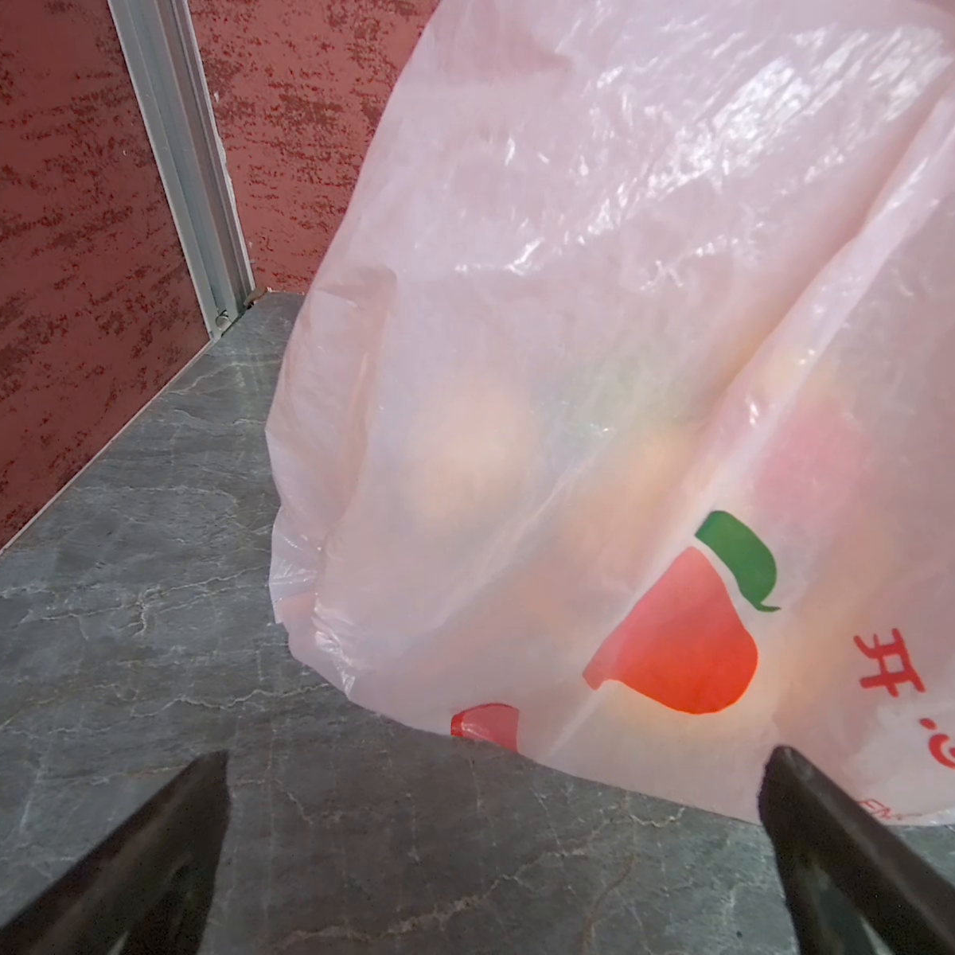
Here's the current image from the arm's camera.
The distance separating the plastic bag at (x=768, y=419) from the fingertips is 3.4 inches.
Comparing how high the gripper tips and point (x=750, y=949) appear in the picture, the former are higher.
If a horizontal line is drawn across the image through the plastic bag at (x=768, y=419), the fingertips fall below it.
